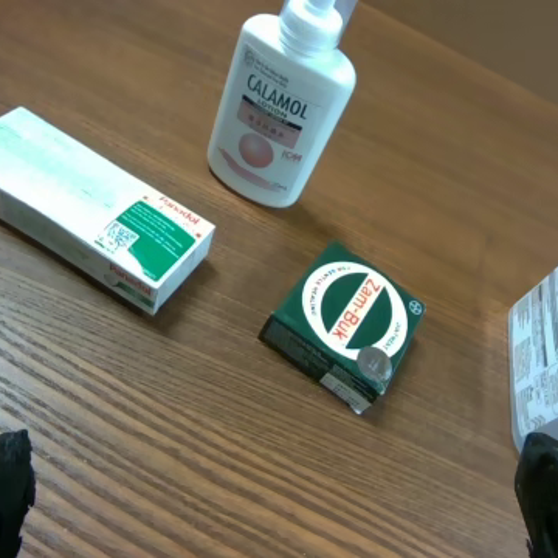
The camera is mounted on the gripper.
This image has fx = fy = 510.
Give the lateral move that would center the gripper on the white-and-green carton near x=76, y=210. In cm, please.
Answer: 9.1 to the left
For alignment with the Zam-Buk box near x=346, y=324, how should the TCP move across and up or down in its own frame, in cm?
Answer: 3.2 to the right, then 5.3 down
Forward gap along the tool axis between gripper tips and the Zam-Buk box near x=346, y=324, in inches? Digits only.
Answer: 5.4
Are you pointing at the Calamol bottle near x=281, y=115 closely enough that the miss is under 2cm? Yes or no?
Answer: No.
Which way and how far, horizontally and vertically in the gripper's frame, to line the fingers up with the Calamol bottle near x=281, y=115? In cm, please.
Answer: 0.1 to the right, then 3.4 up
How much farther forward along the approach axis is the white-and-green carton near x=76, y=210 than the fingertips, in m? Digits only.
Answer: 0.146
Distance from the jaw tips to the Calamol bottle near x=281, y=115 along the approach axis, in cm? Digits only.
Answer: 19.6
